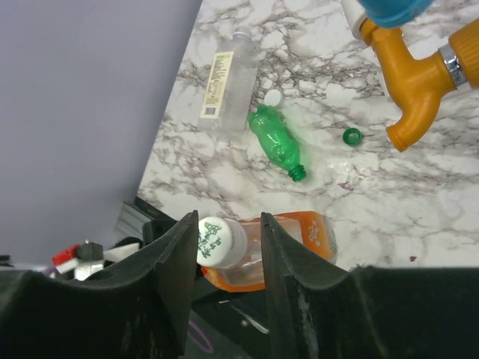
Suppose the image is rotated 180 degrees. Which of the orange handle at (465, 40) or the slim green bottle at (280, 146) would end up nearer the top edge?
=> the slim green bottle
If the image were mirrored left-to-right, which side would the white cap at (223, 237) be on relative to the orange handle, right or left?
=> right
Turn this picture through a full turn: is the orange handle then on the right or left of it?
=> right
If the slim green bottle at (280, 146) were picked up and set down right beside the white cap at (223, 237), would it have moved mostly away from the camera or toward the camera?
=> toward the camera
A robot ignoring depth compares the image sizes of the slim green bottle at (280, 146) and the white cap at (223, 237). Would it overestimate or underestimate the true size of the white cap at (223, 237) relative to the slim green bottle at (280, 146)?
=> overestimate
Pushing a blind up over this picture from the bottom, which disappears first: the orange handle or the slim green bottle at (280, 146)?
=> the slim green bottle
